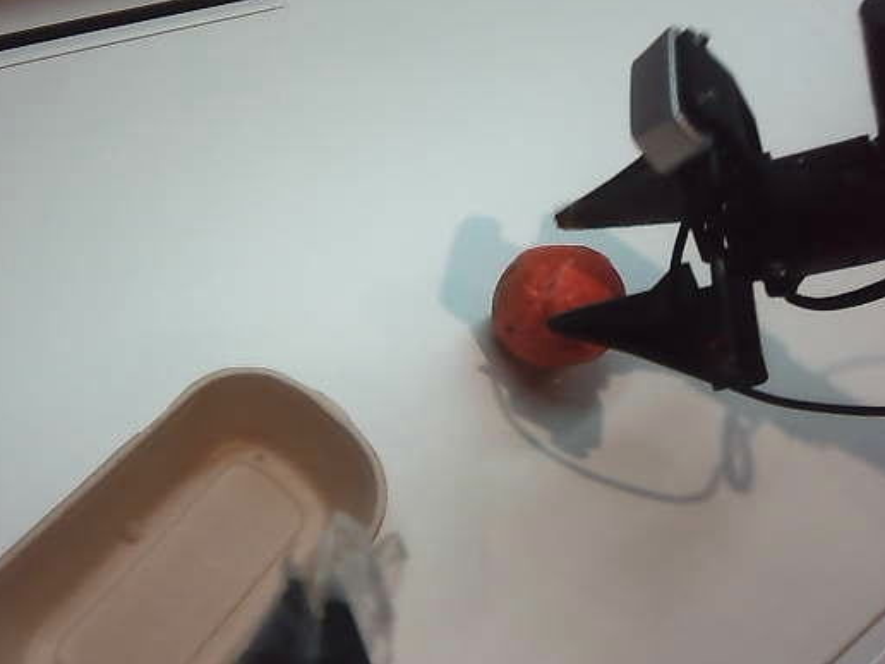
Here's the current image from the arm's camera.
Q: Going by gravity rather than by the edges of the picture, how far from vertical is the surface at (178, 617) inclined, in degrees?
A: 89 deg
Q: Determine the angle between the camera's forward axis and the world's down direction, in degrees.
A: 33 deg
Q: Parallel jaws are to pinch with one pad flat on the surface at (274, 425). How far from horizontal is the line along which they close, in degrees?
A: 22 deg
